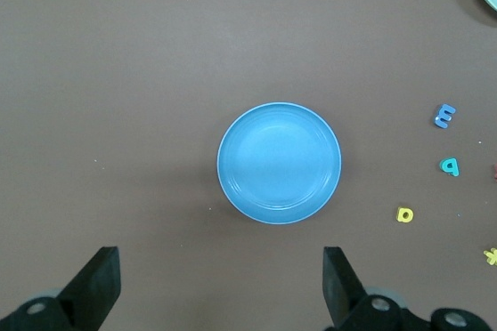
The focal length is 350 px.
From the hand's current position, the blue plate at (280,150) is to the right.
Moving straight along its axis, the tool tip reaches the level of the blue plate at (280,150) after 40 cm.
